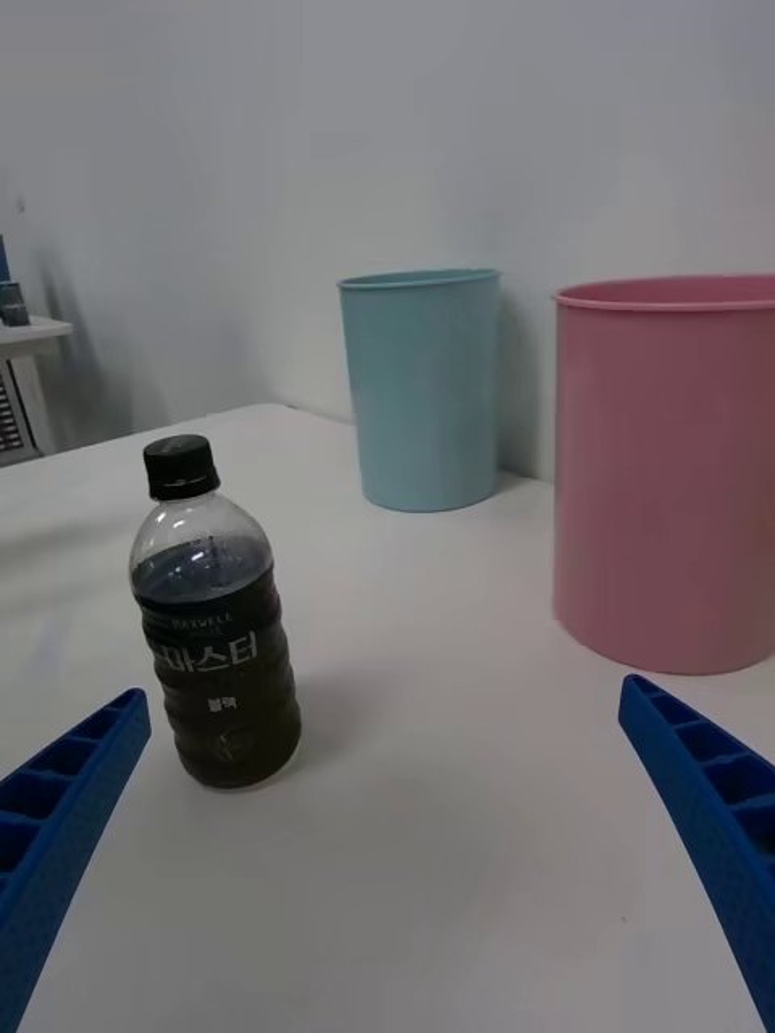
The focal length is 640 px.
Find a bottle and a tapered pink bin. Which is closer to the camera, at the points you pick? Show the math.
Bottle: pixel (205, 589), depth ~ 28.7 cm
Tapered pink bin: pixel (666, 425), depth ~ 33.2 cm
Depths: 28.7 < 33.2
Closer to the camera: bottle
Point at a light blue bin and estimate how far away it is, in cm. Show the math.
Pixel: (420, 367)
Edge pixels: (352, 390), (494, 390)
Span in the image = 494 - 352 = 142 px
Actual span ~ 14.1 cm
Distance = focal length * actual span / span in the image = 640 * 14.1 / 142 = 63.5 cm
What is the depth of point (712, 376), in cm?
31.3
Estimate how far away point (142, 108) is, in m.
1.141
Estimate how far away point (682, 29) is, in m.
0.469
